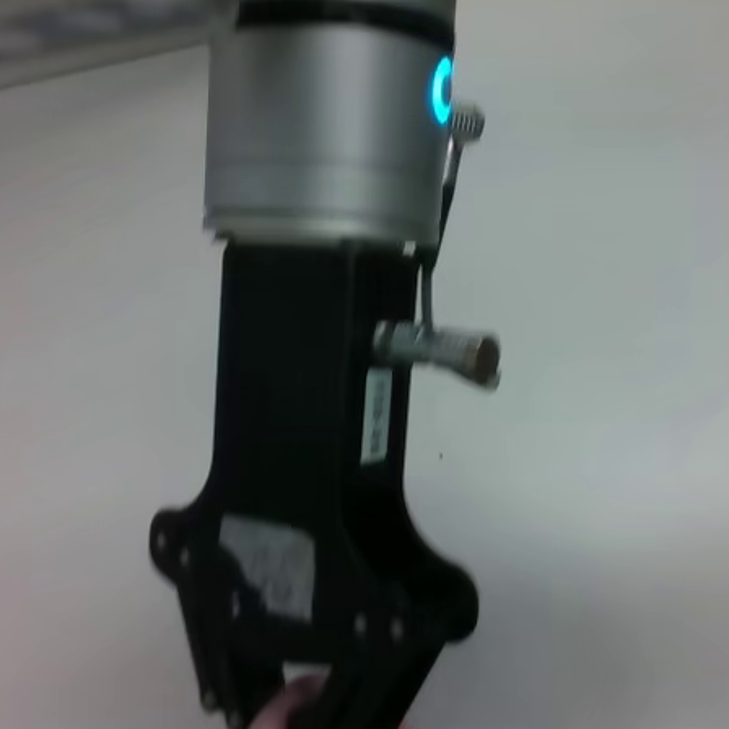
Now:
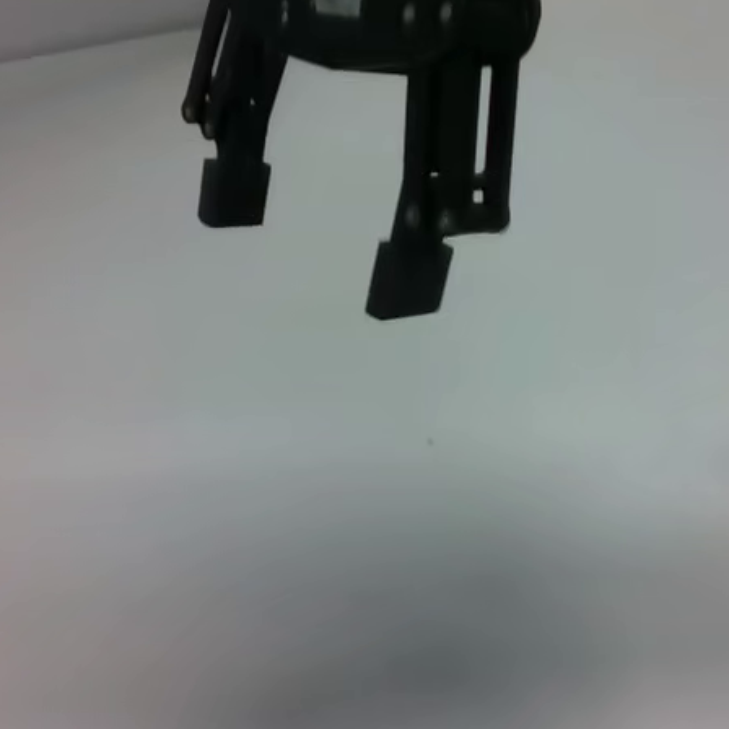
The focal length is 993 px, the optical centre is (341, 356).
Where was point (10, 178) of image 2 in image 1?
[13, 214]
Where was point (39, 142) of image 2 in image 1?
[41, 177]
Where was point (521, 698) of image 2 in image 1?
out of view
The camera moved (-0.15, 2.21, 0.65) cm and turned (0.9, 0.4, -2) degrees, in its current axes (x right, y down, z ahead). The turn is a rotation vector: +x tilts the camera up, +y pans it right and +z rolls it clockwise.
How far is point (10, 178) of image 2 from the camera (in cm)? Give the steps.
Same point in image 1: (13, 214)
Lens distortion: small
Without the rotation = (13, 214) rotated by (-0.9, -0.4, 2) degrees = (11, 218)
Parallax in y = 218 - 178 = 40 px
Pixels from centre = 218 - 356 = -138 px
Depth = (focal length · move down - pixels from centre · move ahead) / parallax = (993 · 2.21 - (-138) · 0.65) / 40 = (2194.53 - (-89.7)) / 40 = 2284.23 / 40 = 57.1 cm
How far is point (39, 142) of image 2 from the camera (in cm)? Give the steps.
Same point in image 1: (41, 177)
Lens distortion: small
Without the rotation = (41, 177) rotated by (-0.9, -0.4, 2) degrees = (40, 182)
Parallax in y = 182 - 142 = 40 px
Pixels from centre = 182 - 356 = -174 px
Depth = (focal length · move down - pixels from centre · move ahead) / parallax = (993 · 2.21 - (-174) · 0.65) / 40 = (2194.53 - (-113.1)) / 40 = 2307.63 / 40 = 57.7 cm
